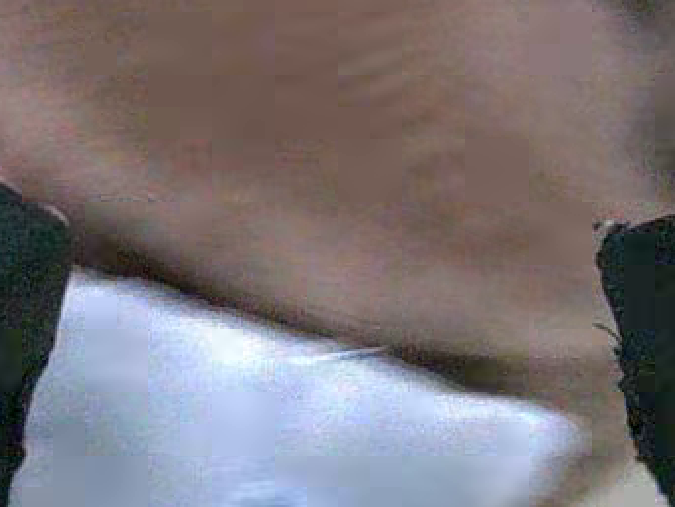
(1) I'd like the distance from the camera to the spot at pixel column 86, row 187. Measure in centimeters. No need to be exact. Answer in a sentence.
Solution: From the lens, the spot at pixel column 86, row 187 is about 40 cm away.
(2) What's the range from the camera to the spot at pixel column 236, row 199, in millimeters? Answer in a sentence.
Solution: From where the picture was taken, the spot at pixel column 236, row 199 is about 384 mm away.
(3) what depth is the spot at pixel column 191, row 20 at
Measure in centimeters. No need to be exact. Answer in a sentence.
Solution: Seen from the camera, the spot at pixel column 191, row 20 lies at a depth of 45 cm.
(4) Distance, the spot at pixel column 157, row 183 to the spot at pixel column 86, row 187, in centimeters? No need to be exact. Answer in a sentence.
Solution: A straight line from the spot at pixel column 157, row 183 to the spot at pixel column 86, row 187 would be 4 cm long.
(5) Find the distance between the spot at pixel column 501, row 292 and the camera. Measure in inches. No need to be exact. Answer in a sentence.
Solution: The estimated depth of the spot at pixel column 501, row 292 from the camera is 15 in.
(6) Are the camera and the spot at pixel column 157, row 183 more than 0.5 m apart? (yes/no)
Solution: No
